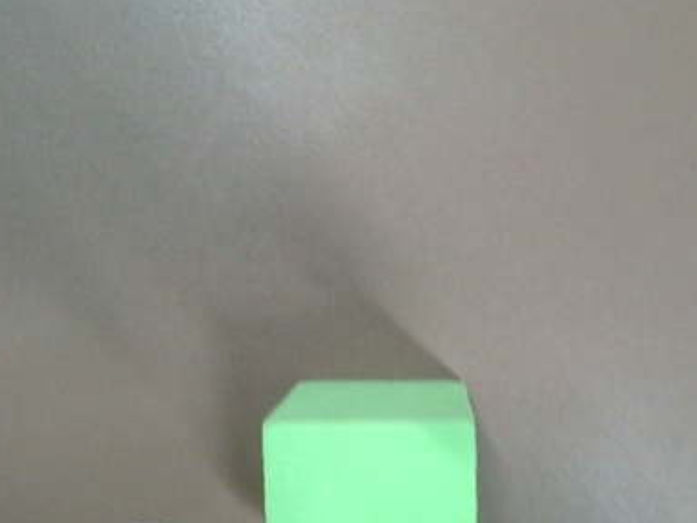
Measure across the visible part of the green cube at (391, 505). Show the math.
Physical span: about 5.9 cm
Edge pixels: (265, 505), (477, 505)
Apparent span = 477 - 265 = 212 px
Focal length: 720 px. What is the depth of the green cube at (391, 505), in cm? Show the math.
Depth = focal length * physical span / apparent span = 720 * 5.9 / 212 = 20.0 cm
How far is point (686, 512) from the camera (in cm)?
26.8
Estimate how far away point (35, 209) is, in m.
0.248
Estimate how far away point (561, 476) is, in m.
0.264
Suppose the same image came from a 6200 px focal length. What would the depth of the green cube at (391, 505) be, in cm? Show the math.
Depth = focal length * physical span / apparent span = 6200 * 5.9 / 212 = 172.5 cm
